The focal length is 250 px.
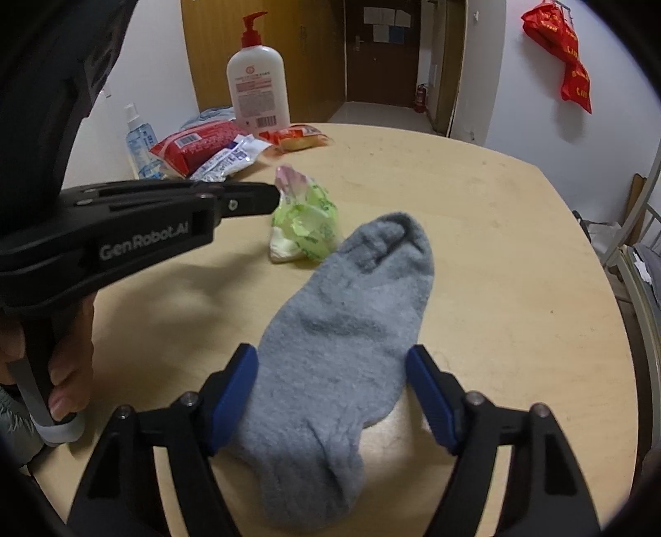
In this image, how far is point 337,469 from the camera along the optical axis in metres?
0.082

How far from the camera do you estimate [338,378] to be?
0.116m

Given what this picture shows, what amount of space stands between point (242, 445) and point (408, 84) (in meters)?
4.094

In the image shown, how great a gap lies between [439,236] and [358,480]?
0.171 metres

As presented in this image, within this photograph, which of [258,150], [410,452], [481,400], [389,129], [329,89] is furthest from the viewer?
[329,89]

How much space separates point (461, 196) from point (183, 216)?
0.785 feet

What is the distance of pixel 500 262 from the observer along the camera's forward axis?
0.166 metres

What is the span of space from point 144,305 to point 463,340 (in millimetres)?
217

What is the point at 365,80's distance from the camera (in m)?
2.827

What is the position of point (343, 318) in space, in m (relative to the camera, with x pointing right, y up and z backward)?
(0.007, -0.020, -0.132)

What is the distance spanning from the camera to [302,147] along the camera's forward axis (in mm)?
283

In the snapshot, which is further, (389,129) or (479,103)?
(479,103)

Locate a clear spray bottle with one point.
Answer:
[141, 145]

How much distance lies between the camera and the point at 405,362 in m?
0.118

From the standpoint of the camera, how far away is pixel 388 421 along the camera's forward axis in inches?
4.18

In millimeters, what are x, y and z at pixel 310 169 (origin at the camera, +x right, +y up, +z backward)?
(-22, 119, -251)

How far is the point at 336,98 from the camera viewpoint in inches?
103.84

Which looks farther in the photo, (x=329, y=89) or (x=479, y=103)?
(x=329, y=89)
